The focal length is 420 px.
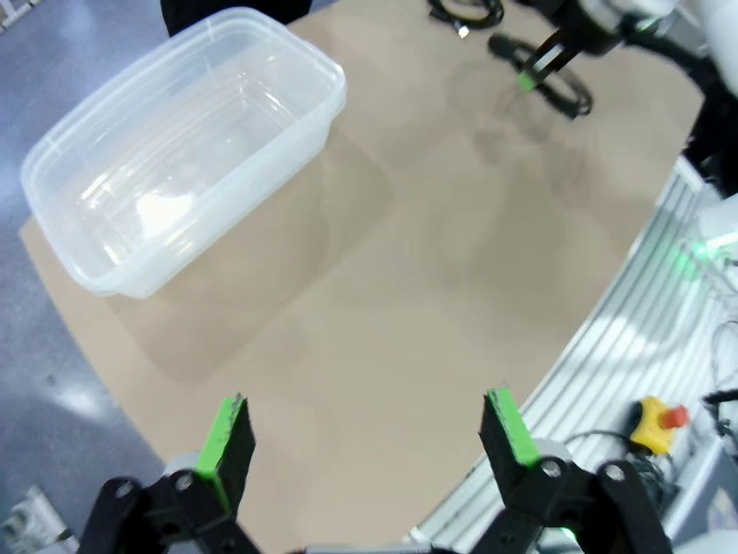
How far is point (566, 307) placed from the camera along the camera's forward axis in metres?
0.475

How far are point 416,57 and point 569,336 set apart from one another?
448 mm

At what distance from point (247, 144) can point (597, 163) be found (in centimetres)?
50.0

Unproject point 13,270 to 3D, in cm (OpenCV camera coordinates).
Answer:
(-142.5, -5.4, 123.7)

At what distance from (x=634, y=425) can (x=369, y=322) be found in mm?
506

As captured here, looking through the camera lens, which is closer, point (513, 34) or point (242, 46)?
point (242, 46)

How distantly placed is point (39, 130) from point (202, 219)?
1859mm

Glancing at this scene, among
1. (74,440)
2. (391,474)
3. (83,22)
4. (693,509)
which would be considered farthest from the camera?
(83,22)

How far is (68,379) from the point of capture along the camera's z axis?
1168 mm

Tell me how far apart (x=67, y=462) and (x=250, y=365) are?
4.140 feet

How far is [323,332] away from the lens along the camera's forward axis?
1.419 feet

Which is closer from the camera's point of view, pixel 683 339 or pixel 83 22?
pixel 683 339

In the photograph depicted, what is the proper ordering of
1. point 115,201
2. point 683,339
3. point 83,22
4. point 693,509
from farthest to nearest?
1. point 83,22
2. point 683,339
3. point 693,509
4. point 115,201

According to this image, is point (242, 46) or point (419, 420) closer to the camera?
point (419, 420)

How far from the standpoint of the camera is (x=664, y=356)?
636mm

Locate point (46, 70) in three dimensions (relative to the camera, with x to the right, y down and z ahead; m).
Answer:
(-1.696, -1.121, 1.508)

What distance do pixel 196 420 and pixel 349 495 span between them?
175 mm

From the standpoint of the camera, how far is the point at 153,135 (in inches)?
17.83

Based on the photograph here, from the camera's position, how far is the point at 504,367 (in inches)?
17.53

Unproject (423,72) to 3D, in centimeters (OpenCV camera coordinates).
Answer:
(8.0, -30.9, 55.3)

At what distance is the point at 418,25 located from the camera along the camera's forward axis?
583 mm

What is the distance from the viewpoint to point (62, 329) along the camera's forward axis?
47.65 inches

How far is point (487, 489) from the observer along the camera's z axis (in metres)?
0.544
